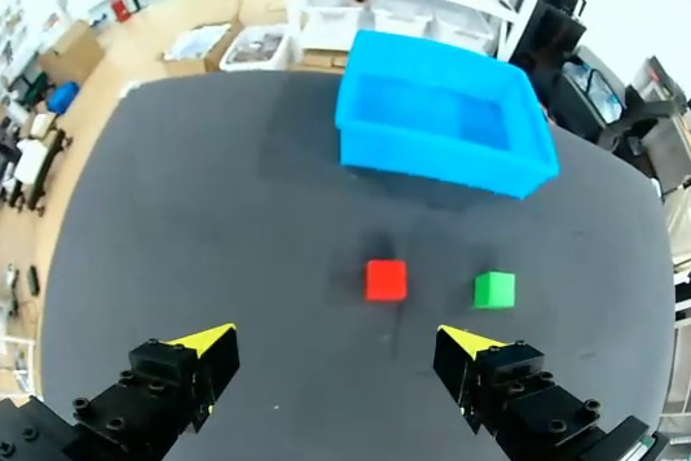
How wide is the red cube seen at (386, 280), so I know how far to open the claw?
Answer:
Around 3.4 centimeters across.
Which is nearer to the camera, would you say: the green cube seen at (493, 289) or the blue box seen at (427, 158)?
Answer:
Closer: the green cube
